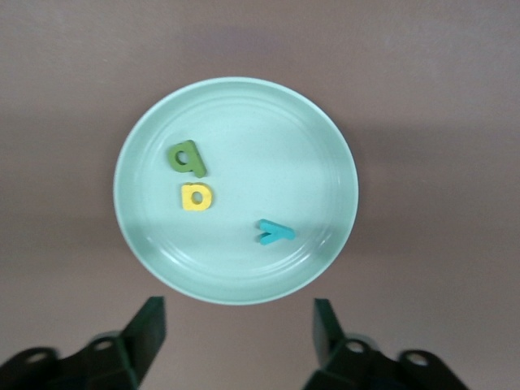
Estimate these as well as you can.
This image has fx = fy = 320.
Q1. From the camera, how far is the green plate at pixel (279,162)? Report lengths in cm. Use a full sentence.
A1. Relative to the camera, the green plate at pixel (279,162) sits at a depth of 26.6 centimetres.

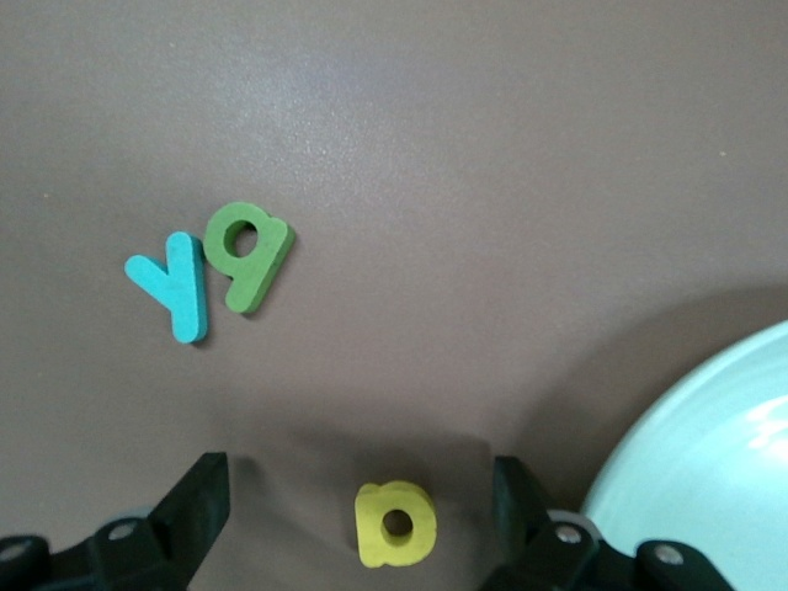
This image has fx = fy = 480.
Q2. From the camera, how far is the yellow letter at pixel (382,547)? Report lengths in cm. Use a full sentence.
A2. Relative to the camera, the yellow letter at pixel (382,547) sits at a depth of 14.8 centimetres.

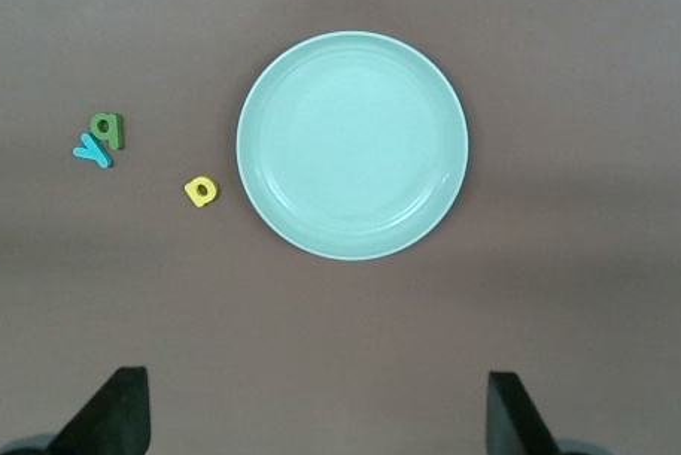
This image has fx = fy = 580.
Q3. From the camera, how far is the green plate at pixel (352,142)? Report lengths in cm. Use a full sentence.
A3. Relative to the camera, the green plate at pixel (352,142) sits at a depth of 51.3 centimetres.

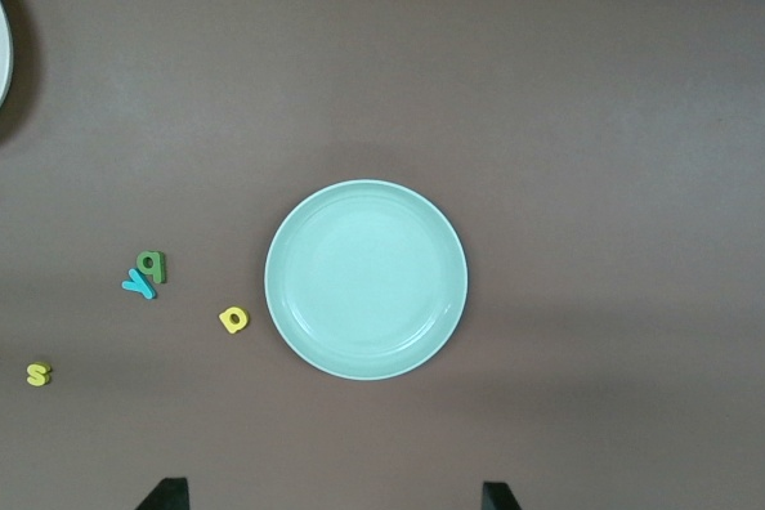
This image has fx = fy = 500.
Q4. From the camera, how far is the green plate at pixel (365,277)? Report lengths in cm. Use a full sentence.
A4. Relative to the camera, the green plate at pixel (365,277) sits at a depth of 50.7 centimetres.

